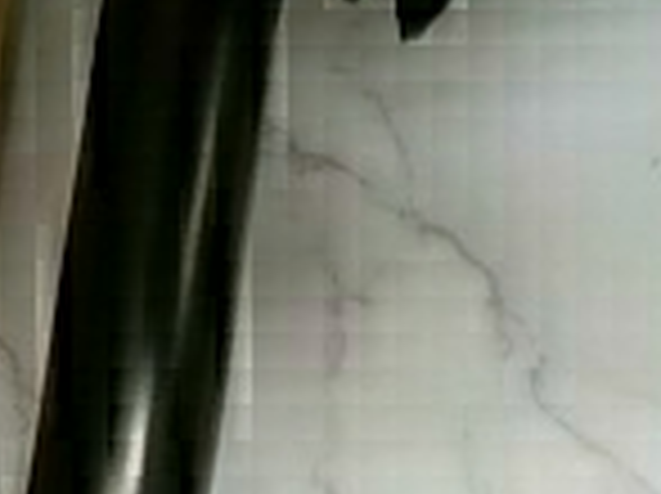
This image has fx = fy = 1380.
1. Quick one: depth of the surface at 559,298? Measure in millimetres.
237 millimetres
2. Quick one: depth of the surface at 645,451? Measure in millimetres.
234 millimetres
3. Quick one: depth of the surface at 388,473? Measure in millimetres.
234 millimetres
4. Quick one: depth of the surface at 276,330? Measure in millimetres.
237 millimetres
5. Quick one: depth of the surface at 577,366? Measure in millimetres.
236 millimetres
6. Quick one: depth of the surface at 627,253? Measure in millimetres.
237 millimetres
